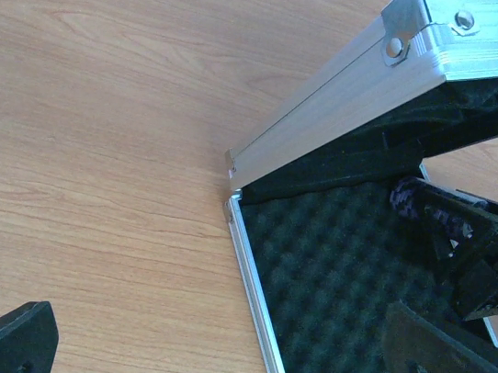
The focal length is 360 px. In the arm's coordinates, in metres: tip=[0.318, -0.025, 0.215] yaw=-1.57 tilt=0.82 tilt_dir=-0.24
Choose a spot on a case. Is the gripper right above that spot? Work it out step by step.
Case: at (421, 87)
Spot straight below the gripper: (156, 326)
Gap right in the image ≈ 0.063 m
Gap up in the image ≈ 0.073 m
Image right, in the arm's axes = (cos(yaw), sin(yaw)) = (cos(-1.57), sin(-1.57)) = (0.001, -1.000)
Image up, in the arm's axes = (-sin(yaw), cos(yaw)) = (1.000, 0.001)
Move = gap right × image right + gap up × image up = 0.063 × (0.001, -1.000) + 0.073 × (1.000, 0.001) = (0.073, -0.063) m
Goal = tip + move = (0.318, -0.025) + (0.073, -0.063) = (0.391, -0.088) m
Length of the move = √(0.073² + (-0.063)²) = 0.096 m
Lined up (within 0.02 m)? 0.096 ≥ 0.02, so no
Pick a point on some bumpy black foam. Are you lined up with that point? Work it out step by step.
Bumpy black foam: at (335, 254)
Spot straight below the gripper: (156, 326)
Gap right in the image ≈ 0.151 m
Gap up in the image ≈ 0.060 m
Image right, in the arm's axes = (cos(yaw), sin(yaw)) = (cos(-1.57), sin(-1.57)) = (0.001, -1.000)
Image up, in the arm's axes = (-sin(yaw), cos(yaw)) = (1.000, 0.001)
Move = gap right × image right + gap up × image up = 0.151 × (0.001, -1.000) + 0.060 × (1.000, 0.001) = (0.060, -0.151) m
Goal = tip + move = (0.318, -0.025) + (0.060, -0.151) = (0.378, -0.176) m
Length of the move = √(0.060² + (-0.151)²) = 0.162 m
Lined up (within 0.02 m)? 0.162 ≥ 0.02, so no
